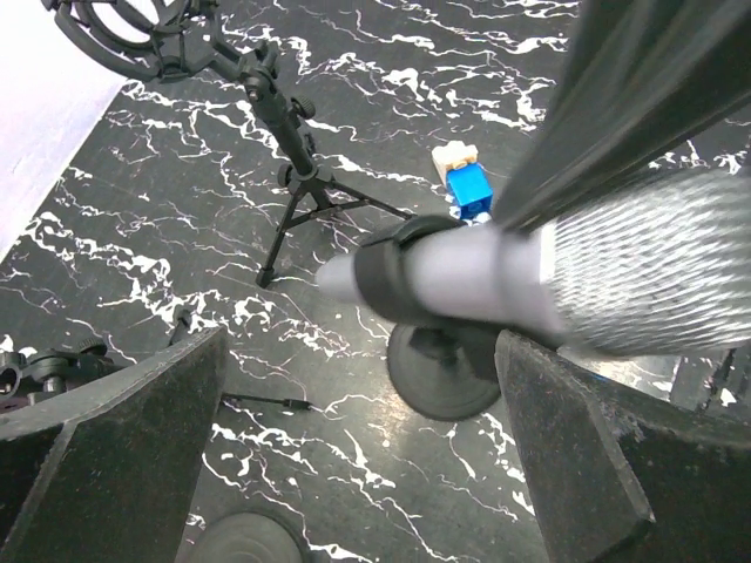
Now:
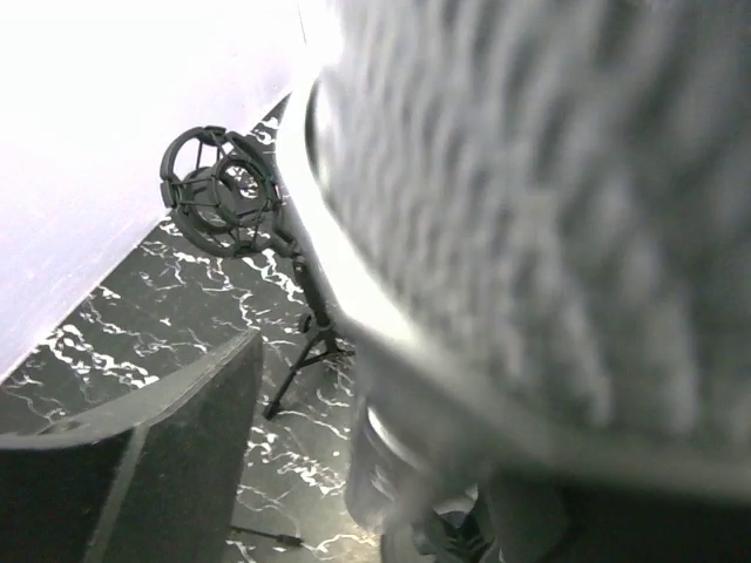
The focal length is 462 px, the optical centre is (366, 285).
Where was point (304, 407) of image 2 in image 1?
[300, 271]
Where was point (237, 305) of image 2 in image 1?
[218, 170]
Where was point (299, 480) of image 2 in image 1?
[302, 345]
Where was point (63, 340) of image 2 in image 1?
[43, 228]
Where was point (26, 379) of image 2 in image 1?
[14, 271]
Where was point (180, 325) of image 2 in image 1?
[159, 199]
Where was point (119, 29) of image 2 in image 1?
out of view
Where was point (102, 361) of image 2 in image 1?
[86, 246]
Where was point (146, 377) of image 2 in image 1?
[132, 257]
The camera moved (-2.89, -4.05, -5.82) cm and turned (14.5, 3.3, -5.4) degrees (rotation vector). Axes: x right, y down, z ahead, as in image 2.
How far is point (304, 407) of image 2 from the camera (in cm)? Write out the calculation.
Same point in image 1: (300, 271)
Lens distortion: small
With the camera's turn undone = (300, 271) rotated by (-14.5, -3.3, 5.4) degrees = (267, 382)
Shift in x = 267 - 304 = -37 px
Pixels from centre = 267 - 366 = -99 px
Depth = (focal length * move right - pixels from centre * move ahead) / shift = (462 * (-2.89) - (-99) * (-5.82)) / (-37) = (-1335.18 - 576.18) / (-37) = -1911.36 / (-37) = 51.7 cm
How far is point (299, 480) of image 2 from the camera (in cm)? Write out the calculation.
Same point in image 1: (302, 345)
Lens distortion: small
With the camera's turn undone = (302, 345) rotated by (-14.5, -3.3, 5.4) degrees = (258, 464)
Shift in x = 258 - 299 = -41 px
Pixels from centre = 258 - 366 = -108 px
Depth = (focal length * move right - pixels from centre * move ahead) / shift = (462 * (-2.89) - (-108) * (-5.82)) / (-41) = (-1335.18 - 628.56) / (-41) = -1963.74 / (-41) = 47.9 cm
